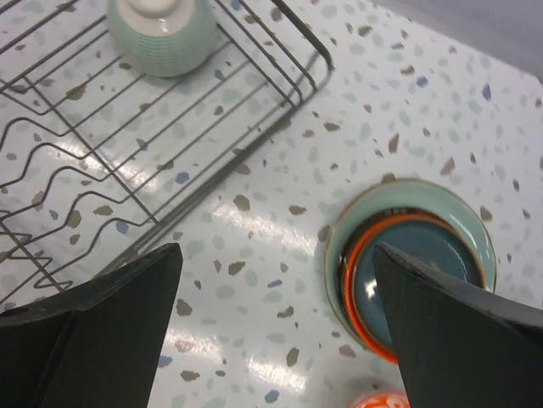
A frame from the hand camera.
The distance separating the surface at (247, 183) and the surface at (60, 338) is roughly 310 mm.
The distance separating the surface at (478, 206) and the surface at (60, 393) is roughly 447 mm.
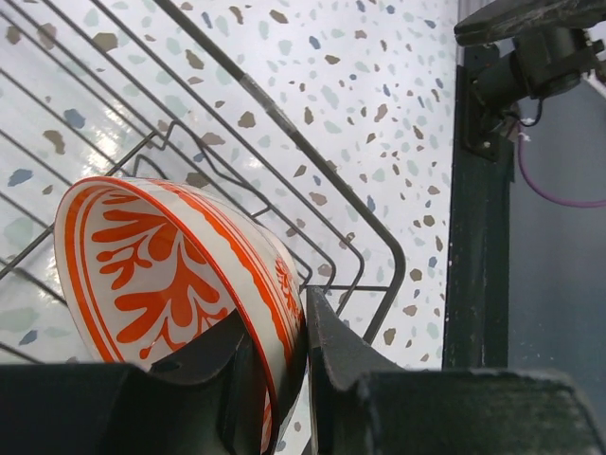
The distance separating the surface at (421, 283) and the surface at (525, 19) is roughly 354 mm.
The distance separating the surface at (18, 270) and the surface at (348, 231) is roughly 274 mm.
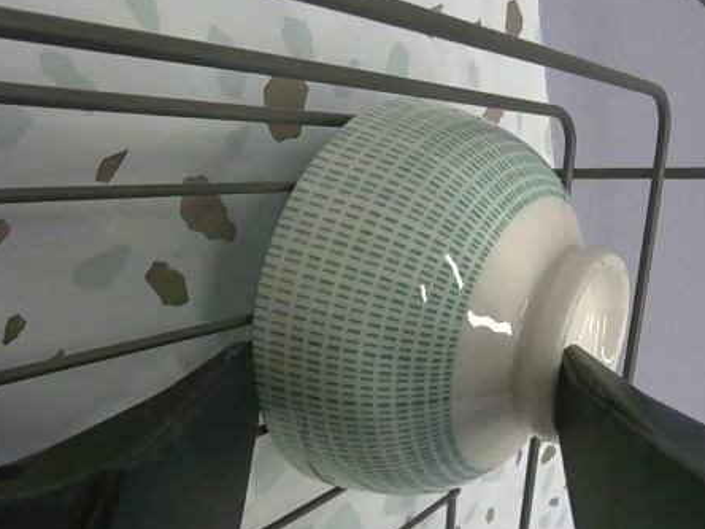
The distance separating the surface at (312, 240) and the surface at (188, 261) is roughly 42 mm.
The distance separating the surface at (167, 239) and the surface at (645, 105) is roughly 235 mm.
